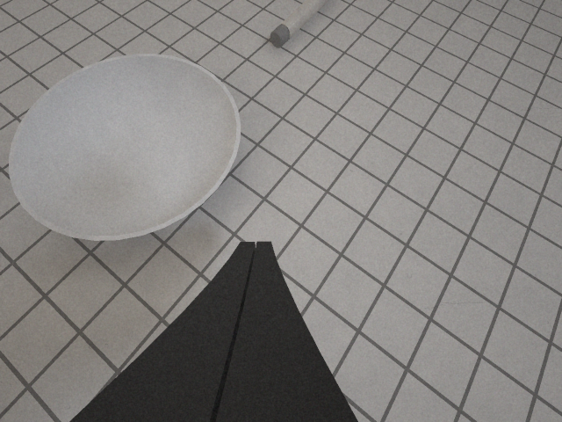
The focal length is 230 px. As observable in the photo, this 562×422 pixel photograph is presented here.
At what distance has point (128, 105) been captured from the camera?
19.8cm

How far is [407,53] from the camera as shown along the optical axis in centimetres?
24.5

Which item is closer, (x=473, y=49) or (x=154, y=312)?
(x=154, y=312)

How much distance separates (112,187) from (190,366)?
7.22 inches

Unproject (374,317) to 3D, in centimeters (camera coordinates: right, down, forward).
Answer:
(6.5, 7.4, 15.7)

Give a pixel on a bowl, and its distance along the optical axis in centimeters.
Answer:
(125, 147), 19.0 centimeters

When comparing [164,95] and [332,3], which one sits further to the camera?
[332,3]

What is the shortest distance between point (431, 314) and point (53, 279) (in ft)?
0.88

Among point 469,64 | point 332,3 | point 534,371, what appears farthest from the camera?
point 332,3

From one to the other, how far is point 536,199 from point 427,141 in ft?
0.33

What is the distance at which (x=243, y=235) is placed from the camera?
0.568ft

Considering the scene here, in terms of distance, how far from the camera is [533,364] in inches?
5.94

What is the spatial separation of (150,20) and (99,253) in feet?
0.84

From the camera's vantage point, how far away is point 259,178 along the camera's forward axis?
19.0cm

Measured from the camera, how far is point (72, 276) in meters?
0.16

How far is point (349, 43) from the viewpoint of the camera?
0.25 meters

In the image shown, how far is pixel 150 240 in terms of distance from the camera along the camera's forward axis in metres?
0.17

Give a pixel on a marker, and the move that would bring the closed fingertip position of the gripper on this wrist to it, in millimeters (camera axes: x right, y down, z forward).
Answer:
(295,21), offset (27, -219, 125)

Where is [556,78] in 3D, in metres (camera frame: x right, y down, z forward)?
(0.293, -0.141, 0.240)
